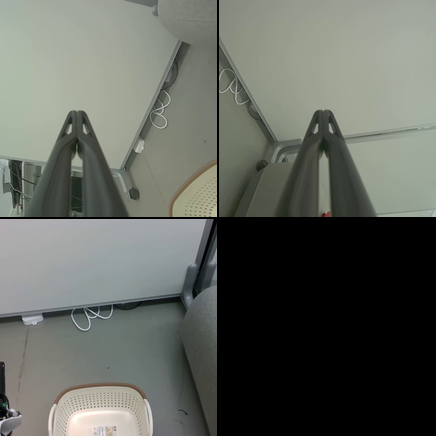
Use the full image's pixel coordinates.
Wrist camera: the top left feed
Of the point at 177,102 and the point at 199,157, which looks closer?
the point at 199,157

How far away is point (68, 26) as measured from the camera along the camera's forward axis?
592 mm

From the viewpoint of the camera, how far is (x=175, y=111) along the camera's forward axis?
783mm

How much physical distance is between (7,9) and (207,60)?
82.8 centimetres

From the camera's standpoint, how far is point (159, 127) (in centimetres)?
86.3

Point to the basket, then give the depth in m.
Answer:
(215, 190), 0.471 m

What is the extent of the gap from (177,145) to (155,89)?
0.942 feet

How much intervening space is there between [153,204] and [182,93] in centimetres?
58.0

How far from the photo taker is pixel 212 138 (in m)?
0.59

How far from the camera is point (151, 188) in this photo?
84.9cm

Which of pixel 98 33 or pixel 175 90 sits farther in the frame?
pixel 175 90

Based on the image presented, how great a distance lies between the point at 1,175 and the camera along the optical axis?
42.87 inches

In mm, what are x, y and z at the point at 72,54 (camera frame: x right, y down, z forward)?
(-161, -247, 648)

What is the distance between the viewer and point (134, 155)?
42.55 inches

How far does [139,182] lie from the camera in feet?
3.16

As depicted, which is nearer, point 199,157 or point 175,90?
point 199,157

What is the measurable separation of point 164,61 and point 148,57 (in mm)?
80

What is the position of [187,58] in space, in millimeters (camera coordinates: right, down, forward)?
(365, -237, 765)
